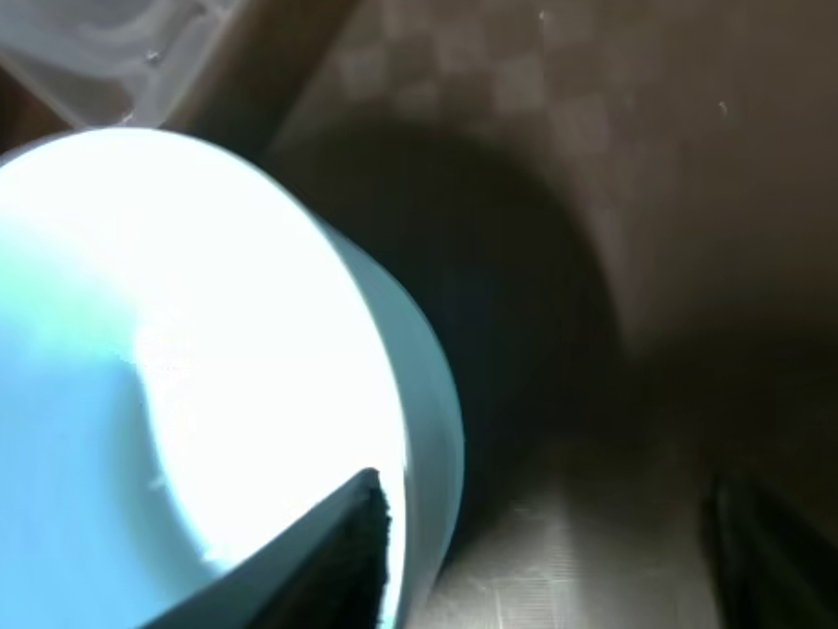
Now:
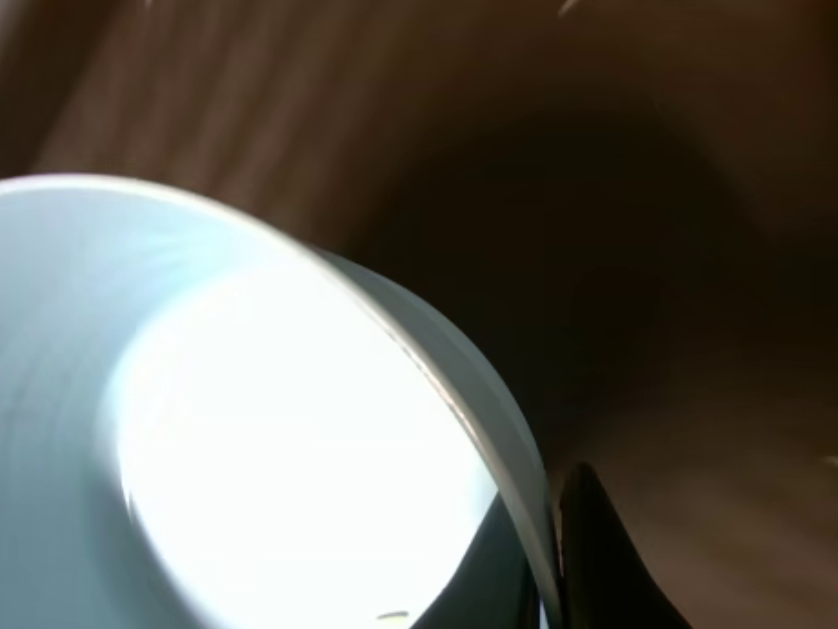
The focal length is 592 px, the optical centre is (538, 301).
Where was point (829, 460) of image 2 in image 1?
out of view
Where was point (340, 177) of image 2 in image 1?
[698, 174]
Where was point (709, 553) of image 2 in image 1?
out of view
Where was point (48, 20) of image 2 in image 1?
out of view
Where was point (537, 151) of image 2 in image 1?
out of view
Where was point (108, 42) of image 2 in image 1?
out of view
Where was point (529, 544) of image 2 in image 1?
on the gripper
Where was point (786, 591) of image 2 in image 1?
out of view
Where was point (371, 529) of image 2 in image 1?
out of view
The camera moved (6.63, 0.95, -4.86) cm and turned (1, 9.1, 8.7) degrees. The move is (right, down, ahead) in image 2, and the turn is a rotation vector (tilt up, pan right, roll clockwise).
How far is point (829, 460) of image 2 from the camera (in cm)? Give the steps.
Same point in image 1: out of view, so can't triangulate
Depth: about 15.1 cm
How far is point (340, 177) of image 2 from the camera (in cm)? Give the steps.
Same point in image 1: (698, 174)
Lens distortion: small
Without the rotation = (698, 174) rotated by (-1, -9.1, -8.7) degrees = (581, 173)
Parallax in x = 581 - 340 = 241 px
Pixels from centre = 581 - 538 = 43 px
Depth = (focal length * move right - pixels from centre * move ahead) / parallax = (592 * 6.63 - 43 * (-4.86)) / 241 = (3924.96 - (-208.98)) / 241 = 4133.94 / 241 = 17.2 cm
